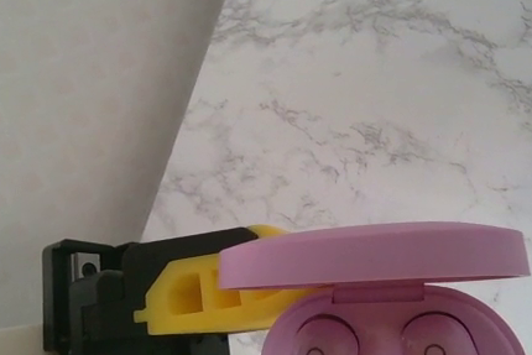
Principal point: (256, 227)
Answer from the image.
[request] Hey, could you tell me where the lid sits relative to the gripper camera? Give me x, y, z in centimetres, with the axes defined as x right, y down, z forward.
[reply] 2.5, 0.4, 7.6
